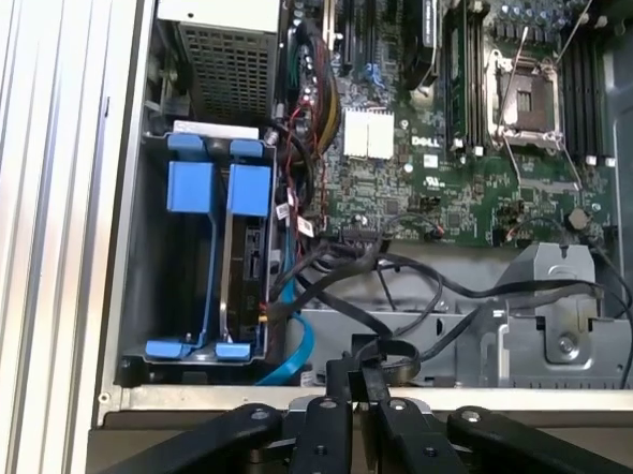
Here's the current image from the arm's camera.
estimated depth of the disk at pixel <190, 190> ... 21.7 cm
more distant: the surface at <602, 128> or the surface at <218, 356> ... the surface at <602, 128>
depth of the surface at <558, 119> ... 41.7 cm
